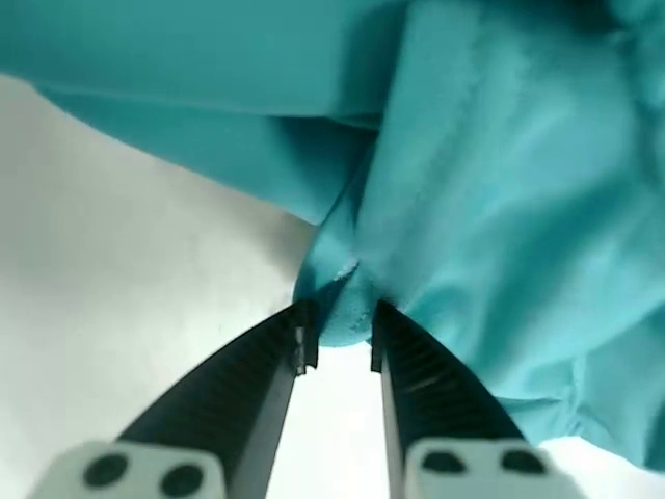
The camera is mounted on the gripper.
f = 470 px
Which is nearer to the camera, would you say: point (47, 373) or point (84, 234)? Point (84, 234)
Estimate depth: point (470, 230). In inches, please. 4.7 inches
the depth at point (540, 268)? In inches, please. 4.8 inches
